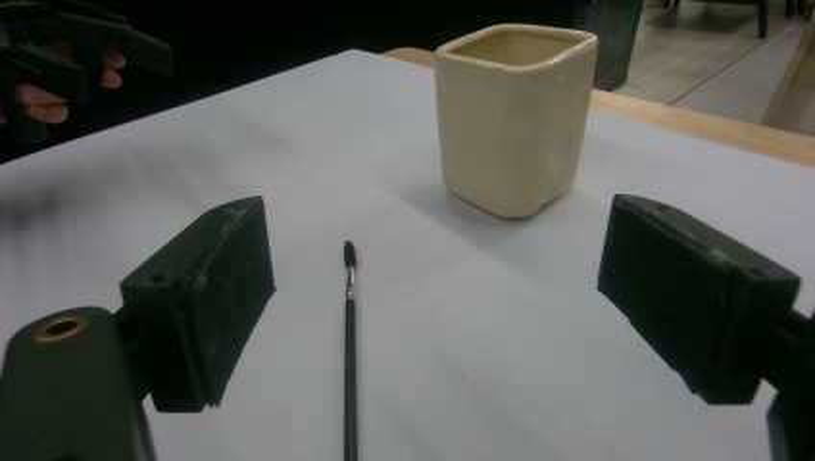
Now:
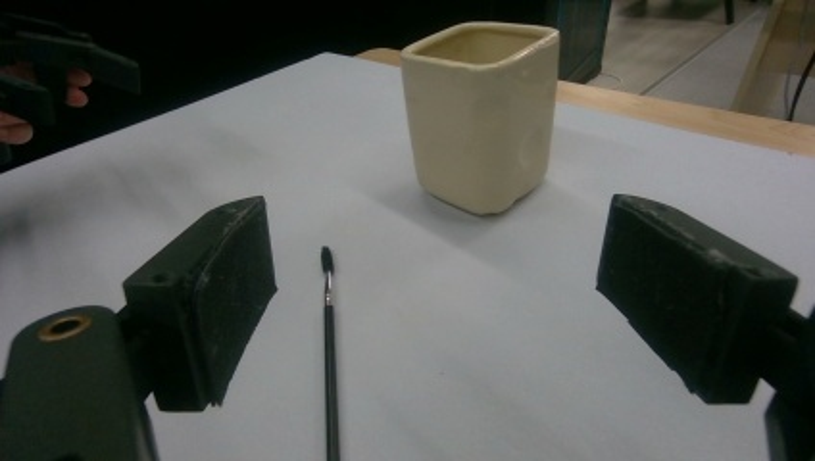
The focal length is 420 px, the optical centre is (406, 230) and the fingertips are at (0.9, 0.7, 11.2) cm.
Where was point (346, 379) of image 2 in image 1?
[365, 375]
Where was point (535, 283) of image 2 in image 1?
[558, 289]
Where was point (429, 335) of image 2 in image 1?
[449, 335]
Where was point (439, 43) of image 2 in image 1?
[474, 43]
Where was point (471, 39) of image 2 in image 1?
[507, 41]
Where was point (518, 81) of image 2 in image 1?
[553, 85]
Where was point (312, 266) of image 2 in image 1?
[335, 260]
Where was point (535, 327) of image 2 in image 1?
[555, 333]
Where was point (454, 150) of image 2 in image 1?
[484, 152]
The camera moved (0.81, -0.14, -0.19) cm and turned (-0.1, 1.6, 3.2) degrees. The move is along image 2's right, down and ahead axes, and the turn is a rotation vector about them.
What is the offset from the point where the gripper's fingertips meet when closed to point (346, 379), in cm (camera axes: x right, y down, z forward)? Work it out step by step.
In image 1: (365, 375)
Lens distortion: small
Corrected for the turn = (365, 375) rotated by (0.1, -1.6, -3.2) degrees = (361, 377)
Shift in x = 361 − 346 = 15 px
Pixels from centre = 361 − 406 = -45 px
Depth = (focal length × move right − pixels from centre × move ahead) / shift = (420 × 0.81 − (-45) × (-0.19)) / 15 = (340.2 − 8.55) / 15 = 331.65 / 15 = 22.1 cm
Right of the camera = (x − centre x) × depth / focal length = (346 − 406) × 22.1 / 420 = -3.2 cm
Down from the camera = (y − centre y) × depth / focal length = (379 − 230) × 22.1 / 420 = 7.8 cm
From the fingertips = (right, down, depth) − fingertips = (-3.2, 7.8, 22.1) − (0.9, 0.7, 11.2) = (-4.1, 7.1, 10.9) cm
Between the fingers? no
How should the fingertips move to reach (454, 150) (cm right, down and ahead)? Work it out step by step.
In image 1: (484, 152)
Lens distortion: small
Corrected for the turn = (484, 152) rotated by (0.1, -1.6, -3.2) degrees = (467, 148)
Shift in x = 467 − 454 = 13 px
Pixels from centre = 467 − 406 = 61 px
Depth = (focal length × move right − pixels from centre × move ahead) / shift = (420 × 0.81 − 61 × (-0.19)) / 13 = (340.2 − (-11.59)) / 13 = 351.79 / 13 = 27.1 cm
Right of the camera = (x − centre x) × depth / focal length = (454 − 406) × 27.1 / 420 = 3.1 cm
Down from the camera = (y − centre y) × depth / focal length = (150 − 230) × 27.1 / 420 = -5.2 cm
From the fingertips = (right, down, depth) − fingertips = (3.1, -5.2, 27.1) − (0.9, 0.7, 11.2) = (2.2, -5.9, 15.9) cm
Between the fingers? no
